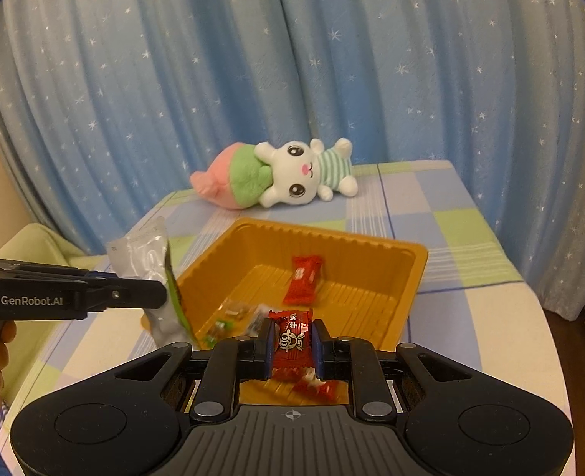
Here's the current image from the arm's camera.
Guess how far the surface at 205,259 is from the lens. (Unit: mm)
That's 371 millimetres.
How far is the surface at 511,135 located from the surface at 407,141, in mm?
Straight line: 331 millimetres.
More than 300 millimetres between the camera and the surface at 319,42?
yes
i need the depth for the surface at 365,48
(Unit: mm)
560 millimetres from the camera.
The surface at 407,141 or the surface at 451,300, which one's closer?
It's the surface at 451,300.
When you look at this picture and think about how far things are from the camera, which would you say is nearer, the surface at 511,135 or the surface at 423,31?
Closer: the surface at 423,31
